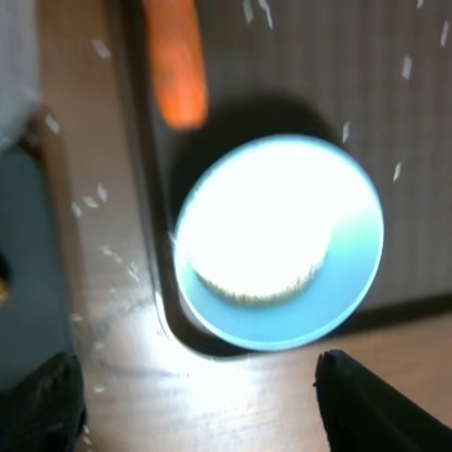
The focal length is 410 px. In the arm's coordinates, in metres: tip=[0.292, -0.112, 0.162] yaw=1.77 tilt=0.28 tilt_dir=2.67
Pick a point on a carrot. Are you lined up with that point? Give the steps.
Carrot: at (173, 25)
Where the gripper would land: (150, 217)
Gap right in the image: about 0.012 m
Gap up in the image: about 0.106 m
Image right, in the arm's axes = (cos(yaw), sin(yaw)) = (cos(1.77), sin(1.77)) = (-0.198, 0.980)
Image up, in the arm's axes = (-sin(yaw), cos(yaw)) = (-0.980, -0.198)
Move = gap right * image right + gap up * image up = 0.012 * (-0.198, 0.980) + 0.106 * (-0.980, -0.198) = (-0.106, -0.009) m
Target = tip + move = (0.292, -0.112) + (-0.106, -0.009) = (0.186, -0.121) m
Distance to move = sqrt((-0.106)^2 + (-0.009)^2) = 0.106 m
Lined up (within 0.02 m)? 0.106 >= 0.02, so no
